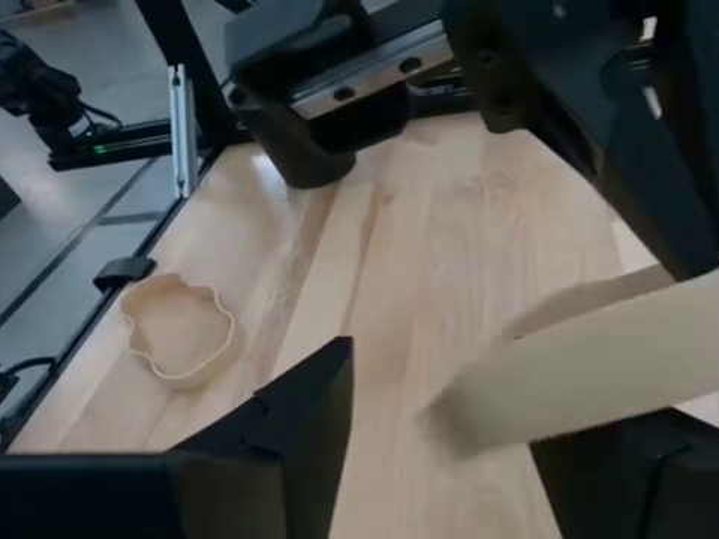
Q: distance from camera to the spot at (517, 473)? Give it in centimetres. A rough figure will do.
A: I'd estimate 24cm.
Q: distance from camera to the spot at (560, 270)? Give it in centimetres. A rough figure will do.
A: I'd estimate 33cm.
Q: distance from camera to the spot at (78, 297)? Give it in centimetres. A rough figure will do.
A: I'd estimate 193cm.
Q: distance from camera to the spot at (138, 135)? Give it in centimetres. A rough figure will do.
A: I'd estimate 69cm.
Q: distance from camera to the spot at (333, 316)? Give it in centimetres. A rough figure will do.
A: I'd estimate 36cm.
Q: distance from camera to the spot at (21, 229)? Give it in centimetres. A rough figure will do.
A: I'd estimate 254cm.
